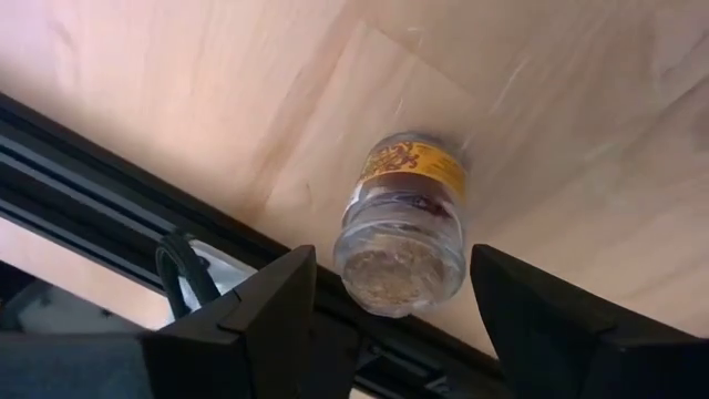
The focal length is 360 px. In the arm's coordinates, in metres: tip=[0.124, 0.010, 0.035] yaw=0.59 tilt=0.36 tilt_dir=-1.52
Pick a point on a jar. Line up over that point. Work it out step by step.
Jar: pixel (400, 256)
Going straight down, the gripper lands at: (390, 266)
Offset right in the picture ≈ 0.003 m
Offset up in the picture ≈ 0.011 m
Picture right, in the arm's axes = (cos(yaw), sin(yaw)) = (cos(0.59), sin(0.59)) = (0.831, 0.556)
Picture up, in the arm's axes = (-sin(yaw), cos(yaw)) = (-0.556, 0.831)
Move = offset right · picture right + offset up · picture up = 0.003 · (0.831, 0.556) + 0.011 · (-0.556, 0.831) = (-0.004, 0.011) m
Goal = tip + move = (0.124, 0.010) + (-0.004, 0.011) = (0.120, 0.021) m
Distance to move = √((-0.004)² + 0.011²) = 0.012 m
Already lined up (within 0.02 m)? 0.012 < 0.02, so yes
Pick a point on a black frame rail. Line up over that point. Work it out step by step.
Black frame rail: pixel (80, 195)
Going straight down, the gripper lands at: (390, 266)
Offset right in the picture ≈ -0.149 m
Offset up in the picture ≈ -0.016 m (measured in the arm's xy plane; from this camera angle, the point appears above the landing spot)
Picture right, in the arm's axes = (cos(yaw), sin(yaw)) = (cos(0.59), sin(0.59)) = (0.831, 0.556)
Picture up, in the arm's axes = (-sin(yaw), cos(yaw)) = (-0.556, 0.831)
Move = offset right · picture right + offset up · picture up = -0.149 · (0.831, 0.556) + (-0.016) · (-0.556, 0.831) = (-0.115, -0.096) m
Goal = tip + move = (0.124, 0.010) + (-0.115, -0.096) = (0.009, -0.086) m
Distance to move = √((-0.115)² + (-0.096)²) = 0.150 m
Already lined up (within 0.02 m)? 0.150 ≥ 0.02, so no
